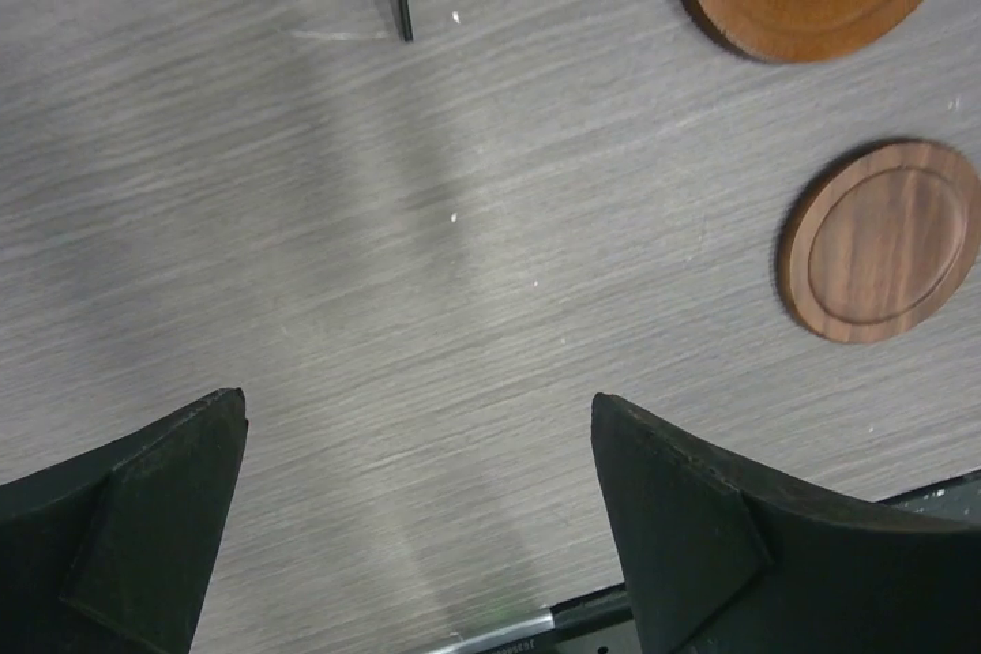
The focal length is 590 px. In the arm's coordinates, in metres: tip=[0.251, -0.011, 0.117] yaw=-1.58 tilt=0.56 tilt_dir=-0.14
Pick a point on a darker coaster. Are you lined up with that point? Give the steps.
Darker coaster: pixel (886, 241)
Spot straight below the gripper: (400, 295)
Gap right in the picture ≈ 0.211 m
Gap up in the picture ≈ 0.022 m
Picture right, in the arm's axes = (cos(yaw), sin(yaw)) = (cos(-1.58), sin(-1.58)) = (-0.009, -1.000)
Picture up, in the arm's axes = (-sin(yaw), cos(yaw)) = (1.000, -0.009)
Move = gap right · picture right + gap up · picture up = 0.211 · (-0.009, -1.000) + 0.022 · (1.000, -0.009) = (0.020, -0.211) m
New position = tip + move = (0.251, -0.011) + (0.020, -0.211) = (0.271, -0.222) m
Length of the move = √(0.020² + (-0.211)²) = 0.212 m
Lined up (within 0.02 m)? 0.212 ≥ 0.02, so no
